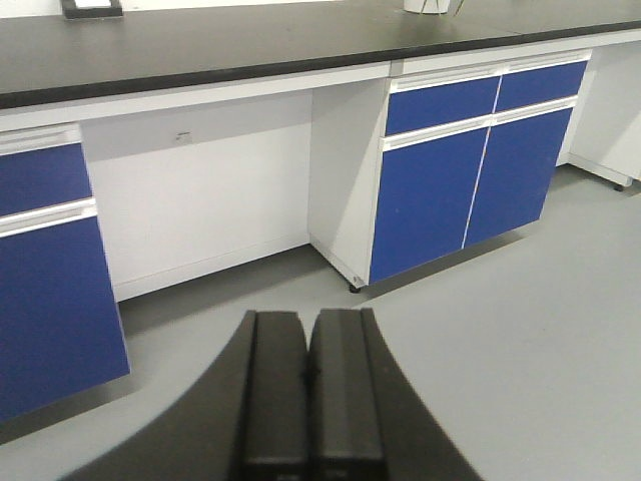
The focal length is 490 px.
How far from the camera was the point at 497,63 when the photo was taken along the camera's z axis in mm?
1307

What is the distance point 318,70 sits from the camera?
1.019m

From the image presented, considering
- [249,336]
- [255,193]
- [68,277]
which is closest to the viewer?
[249,336]

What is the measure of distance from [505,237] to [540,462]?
3.083 ft

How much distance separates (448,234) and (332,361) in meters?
1.505

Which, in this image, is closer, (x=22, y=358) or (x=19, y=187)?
(x=19, y=187)

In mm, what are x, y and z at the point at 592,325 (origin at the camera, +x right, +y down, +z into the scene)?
(821, 310, 1454)

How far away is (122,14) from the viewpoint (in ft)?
4.475

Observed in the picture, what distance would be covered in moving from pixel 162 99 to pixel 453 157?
0.835 meters

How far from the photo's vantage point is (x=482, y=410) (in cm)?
118.3

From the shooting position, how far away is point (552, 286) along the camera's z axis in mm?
1613

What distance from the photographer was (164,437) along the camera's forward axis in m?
0.073

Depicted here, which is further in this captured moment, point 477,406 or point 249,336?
point 477,406

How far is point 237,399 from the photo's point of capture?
85mm

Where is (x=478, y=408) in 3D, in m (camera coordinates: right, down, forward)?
(0.400, 0.452, 1.189)

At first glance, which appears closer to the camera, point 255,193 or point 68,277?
point 68,277

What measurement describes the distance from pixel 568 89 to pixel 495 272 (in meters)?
0.616

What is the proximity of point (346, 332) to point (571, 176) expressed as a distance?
100.79 inches

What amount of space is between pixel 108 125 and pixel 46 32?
0.792ft

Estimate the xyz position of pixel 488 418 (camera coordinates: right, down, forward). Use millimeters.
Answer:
(415, 465, 1163)

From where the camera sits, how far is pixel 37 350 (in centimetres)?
99.5

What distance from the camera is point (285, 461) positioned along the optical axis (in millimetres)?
76

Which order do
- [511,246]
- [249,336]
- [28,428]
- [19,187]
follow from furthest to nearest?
[511,246] > [28,428] > [19,187] > [249,336]
